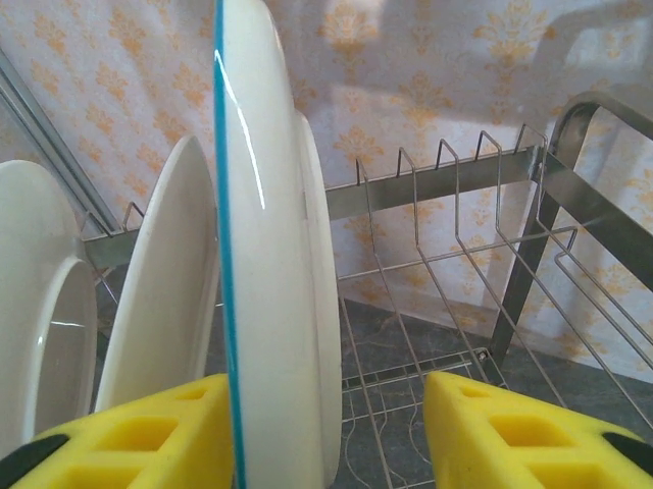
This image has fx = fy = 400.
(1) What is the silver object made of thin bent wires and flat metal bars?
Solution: A metal dish rack
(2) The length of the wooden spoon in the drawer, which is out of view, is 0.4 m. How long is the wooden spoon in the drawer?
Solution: The wooden spoon in the drawer is 0.4 m long.
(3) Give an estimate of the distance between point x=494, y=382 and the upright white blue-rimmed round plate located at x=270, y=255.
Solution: Just about 499 mm.
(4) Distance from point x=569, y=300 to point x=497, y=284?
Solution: ~81 mm
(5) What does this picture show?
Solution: A close view of white dishes standing upright in a metal dish rack, with yellow gripper fingers at the bottom of the frame.
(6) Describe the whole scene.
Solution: Several white dishes stand on edge in the left part of a silver wire rack, and the one nearest the camera has a blue rim. Two yellow gripper fingers reach in from the bottom, and the right side of the rack is empty. Behind it is a pale wall covering with an orange floral pattern, above a dark grey surface.
